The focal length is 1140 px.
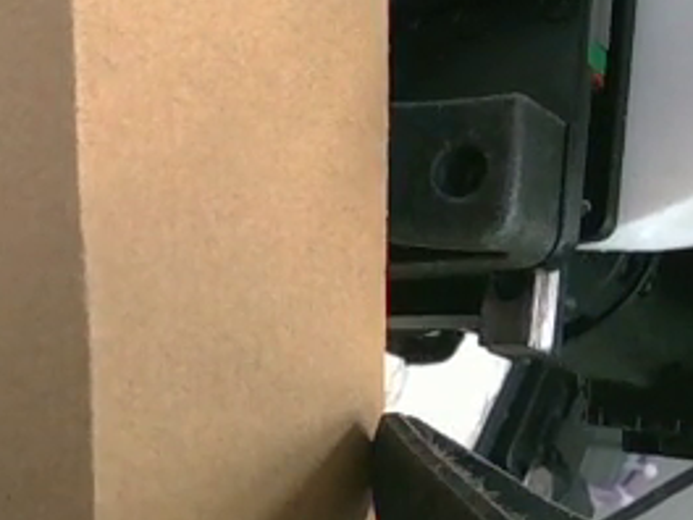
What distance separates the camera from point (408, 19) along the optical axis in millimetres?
193

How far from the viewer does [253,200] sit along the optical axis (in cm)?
12.7

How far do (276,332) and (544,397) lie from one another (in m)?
0.483

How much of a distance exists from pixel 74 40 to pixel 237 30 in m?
0.024

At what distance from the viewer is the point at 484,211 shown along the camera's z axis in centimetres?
16.4

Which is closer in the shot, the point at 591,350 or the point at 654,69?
the point at 654,69

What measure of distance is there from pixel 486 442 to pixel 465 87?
0.407 metres

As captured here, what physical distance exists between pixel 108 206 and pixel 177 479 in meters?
0.030

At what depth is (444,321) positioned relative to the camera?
0.195 meters

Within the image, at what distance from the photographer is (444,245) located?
16.7cm

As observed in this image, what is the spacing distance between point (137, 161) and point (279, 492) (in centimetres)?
4.5

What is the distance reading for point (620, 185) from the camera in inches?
7.23

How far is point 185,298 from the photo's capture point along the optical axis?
11.7cm

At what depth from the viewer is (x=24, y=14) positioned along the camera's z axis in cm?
10.6

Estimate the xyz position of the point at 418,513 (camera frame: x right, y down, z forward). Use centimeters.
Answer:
(0.8, 2.8, 13.1)

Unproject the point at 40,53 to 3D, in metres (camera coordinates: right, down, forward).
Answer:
(-0.029, -0.020, 0.106)

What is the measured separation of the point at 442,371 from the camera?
1.760 ft

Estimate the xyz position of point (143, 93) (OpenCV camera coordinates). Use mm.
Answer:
(-20, -17, 112)
